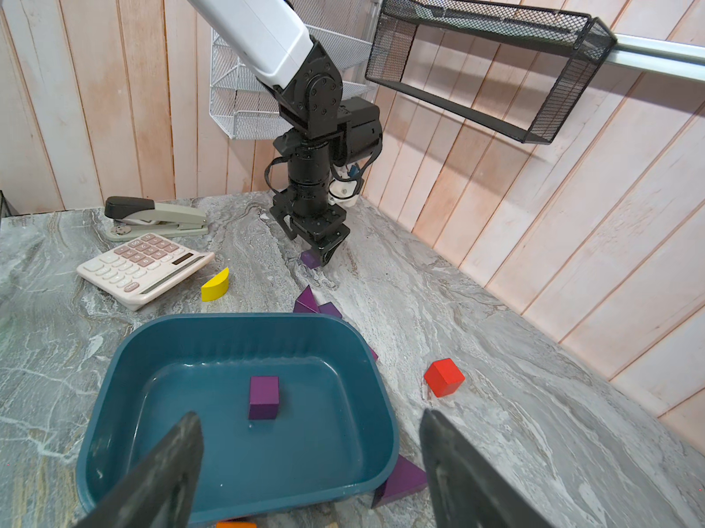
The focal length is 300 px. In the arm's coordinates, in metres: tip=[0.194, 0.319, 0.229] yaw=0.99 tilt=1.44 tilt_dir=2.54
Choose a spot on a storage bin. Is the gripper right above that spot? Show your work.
Storage bin: pixel (165, 347)
Going straight down, the gripper lands: below the picture
Offset right in the picture ≈ -0.128 m
Offset up in the picture ≈ 0.157 m
Picture right, in the arm's axes = (cos(yaw), sin(yaw)) = (cos(0.99), sin(0.99)) = (0.549, 0.836)
Picture up, in the arm's axes = (-sin(yaw), cos(yaw)) = (-0.836, 0.549)
Move = offset right × picture right + offset up × picture up = -0.128 × (0.549, 0.836) + 0.157 × (-0.836, 0.549) = (-0.202, -0.021) m
New position = tip + move = (0.194, 0.319) + (-0.202, -0.021) = (-0.008, 0.298) m
Distance to move = √((-0.202)² + (-0.021)²) = 0.203 m
Lined up (within 0.02 m)? 0.203 ≥ 0.02, so no
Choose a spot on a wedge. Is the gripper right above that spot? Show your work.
Wedge: pixel (401, 479)
Going straight down, the gripper lands: below the picture
Offset right in the picture ≈ 0.115 m
Offset up in the picture ≈ 0.069 m
Picture right, in the arm's axes = (cos(yaw), sin(yaw)) = (cos(0.99), sin(0.99)) = (0.549, 0.836)
Picture up, in the arm's axes = (-sin(yaw), cos(yaw)) = (-0.836, 0.549)
Move = offset right × picture right + offset up × picture up = 0.115 × (0.549, 0.836) + 0.069 × (-0.836, 0.549) = (0.005, 0.134) m
New position = tip + move = (0.194, 0.319) + (0.005, 0.134) = (0.199, 0.453) m
Distance to move = √(0.005² + 0.134²) = 0.134 m
Lined up (within 0.02 m)? 0.134 ≥ 0.02, so no
